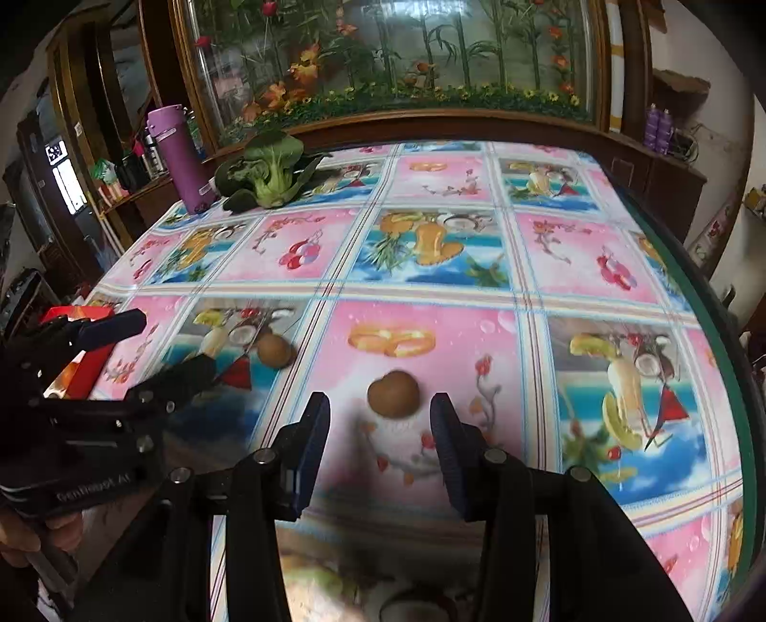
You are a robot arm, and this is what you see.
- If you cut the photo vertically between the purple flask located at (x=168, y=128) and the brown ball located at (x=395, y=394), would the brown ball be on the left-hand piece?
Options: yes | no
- no
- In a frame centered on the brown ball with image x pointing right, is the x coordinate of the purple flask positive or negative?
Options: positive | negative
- negative
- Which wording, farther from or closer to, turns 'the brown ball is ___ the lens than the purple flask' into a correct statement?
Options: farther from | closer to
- closer to
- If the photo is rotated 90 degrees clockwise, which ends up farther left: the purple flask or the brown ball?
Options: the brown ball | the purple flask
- the brown ball
